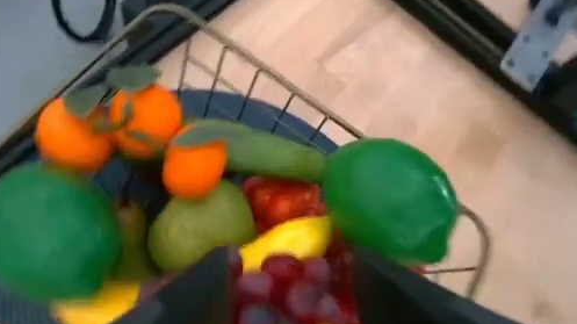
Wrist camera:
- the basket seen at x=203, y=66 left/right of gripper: left
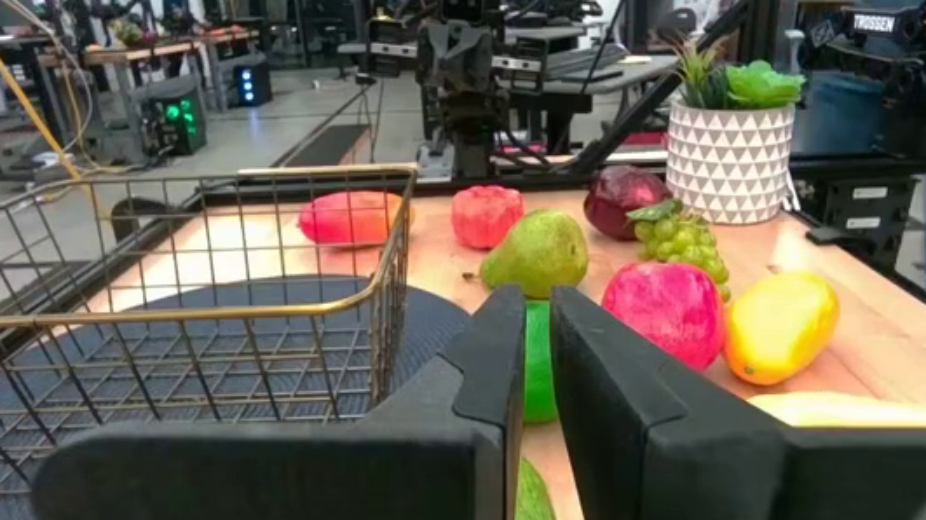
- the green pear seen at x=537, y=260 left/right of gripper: right
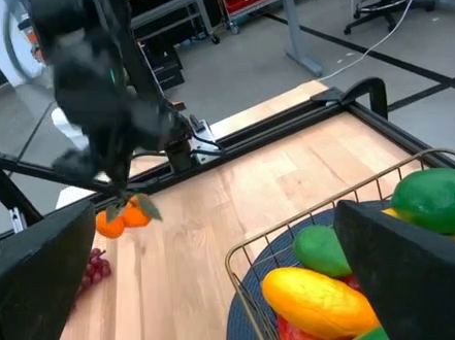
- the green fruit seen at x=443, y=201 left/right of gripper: right
